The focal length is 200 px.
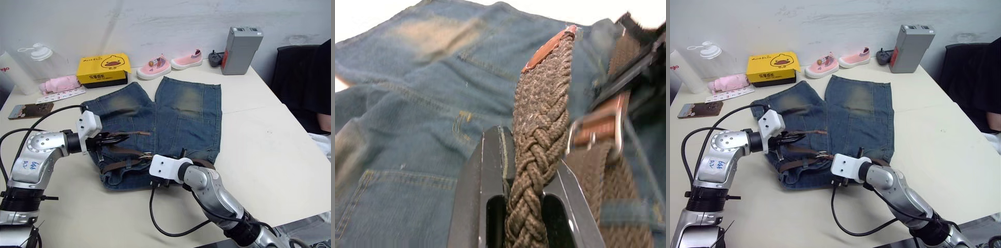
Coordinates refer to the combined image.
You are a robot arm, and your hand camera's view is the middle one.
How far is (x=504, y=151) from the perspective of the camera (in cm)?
6.9

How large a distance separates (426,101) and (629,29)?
9.53 inches

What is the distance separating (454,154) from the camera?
0.214m

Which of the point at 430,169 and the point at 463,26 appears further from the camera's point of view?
the point at 463,26

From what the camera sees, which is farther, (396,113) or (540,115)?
(396,113)

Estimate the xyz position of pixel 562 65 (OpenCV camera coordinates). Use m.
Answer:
(0.023, -0.021, 0.074)

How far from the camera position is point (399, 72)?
1.048 ft

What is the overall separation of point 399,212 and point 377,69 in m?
0.252

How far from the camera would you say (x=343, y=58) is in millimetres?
376

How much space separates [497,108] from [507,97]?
0.022 meters

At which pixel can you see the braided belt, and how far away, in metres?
(541,103), 0.071 metres

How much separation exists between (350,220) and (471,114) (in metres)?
0.157

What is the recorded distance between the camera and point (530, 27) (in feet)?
1.165

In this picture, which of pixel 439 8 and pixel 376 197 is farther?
pixel 439 8

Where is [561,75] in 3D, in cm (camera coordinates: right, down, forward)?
(2.2, -1.7, 7.1)

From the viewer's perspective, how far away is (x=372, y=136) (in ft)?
0.784

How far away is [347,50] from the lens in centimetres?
39.2

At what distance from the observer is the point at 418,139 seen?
0.776ft
